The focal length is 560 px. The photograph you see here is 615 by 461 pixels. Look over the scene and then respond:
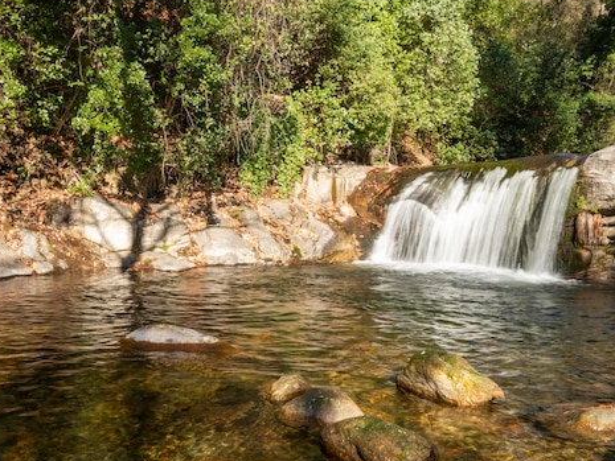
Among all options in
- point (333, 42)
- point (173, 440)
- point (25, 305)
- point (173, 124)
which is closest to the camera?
point (173, 440)

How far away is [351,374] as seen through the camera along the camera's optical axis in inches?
276

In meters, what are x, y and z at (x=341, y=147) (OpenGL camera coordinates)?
(1.39, 3.42, -23.24)

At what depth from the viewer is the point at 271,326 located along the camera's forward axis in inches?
368

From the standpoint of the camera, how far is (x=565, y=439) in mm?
5313

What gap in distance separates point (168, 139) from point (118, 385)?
1221 cm

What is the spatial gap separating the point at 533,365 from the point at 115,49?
39.3ft

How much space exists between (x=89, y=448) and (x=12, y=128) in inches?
526

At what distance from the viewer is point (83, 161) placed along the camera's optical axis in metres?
17.3

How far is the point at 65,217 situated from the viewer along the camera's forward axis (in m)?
15.7

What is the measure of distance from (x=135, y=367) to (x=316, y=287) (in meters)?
6.87

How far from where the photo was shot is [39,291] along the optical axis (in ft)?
39.1

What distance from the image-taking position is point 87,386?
6.28 metres

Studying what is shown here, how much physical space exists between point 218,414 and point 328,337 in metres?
3.36

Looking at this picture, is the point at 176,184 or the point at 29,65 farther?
the point at 176,184

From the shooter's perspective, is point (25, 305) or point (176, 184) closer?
point (25, 305)

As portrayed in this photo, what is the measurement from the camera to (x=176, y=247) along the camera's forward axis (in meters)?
16.3

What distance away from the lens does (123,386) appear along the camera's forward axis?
6.34m

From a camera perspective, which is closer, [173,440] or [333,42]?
[173,440]

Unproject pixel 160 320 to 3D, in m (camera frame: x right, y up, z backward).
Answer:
(-2.55, -1.56, -9.62)

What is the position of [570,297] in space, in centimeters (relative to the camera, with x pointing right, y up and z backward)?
(568, -146, -1261)

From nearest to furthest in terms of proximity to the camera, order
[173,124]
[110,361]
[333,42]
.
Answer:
[110,361], [173,124], [333,42]

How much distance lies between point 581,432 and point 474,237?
501 inches
